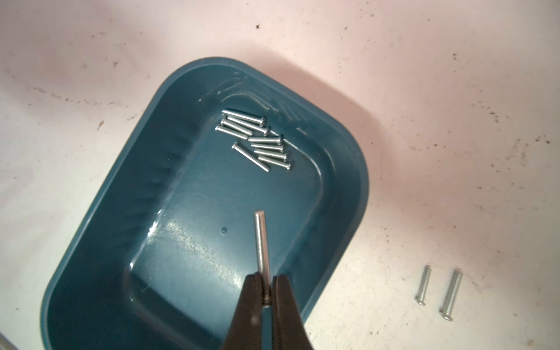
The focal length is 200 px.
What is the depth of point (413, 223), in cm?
19.1
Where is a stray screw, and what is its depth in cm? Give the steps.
Position in the image: (218, 128)
Opposite edges: (215, 127), (247, 137)
Apparent size = √((247 − 215)² + (137 − 127)²) = 34 px
Actual size ≈ 3.4 cm
Distance = focal length × actual size ÷ apparent size = 200 × 3.4 ÷ 34 = 20.0 cm
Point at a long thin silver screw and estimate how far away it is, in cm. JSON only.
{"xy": [446, 309], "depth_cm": 18.4}
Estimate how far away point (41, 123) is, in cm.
20.8
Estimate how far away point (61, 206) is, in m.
0.20
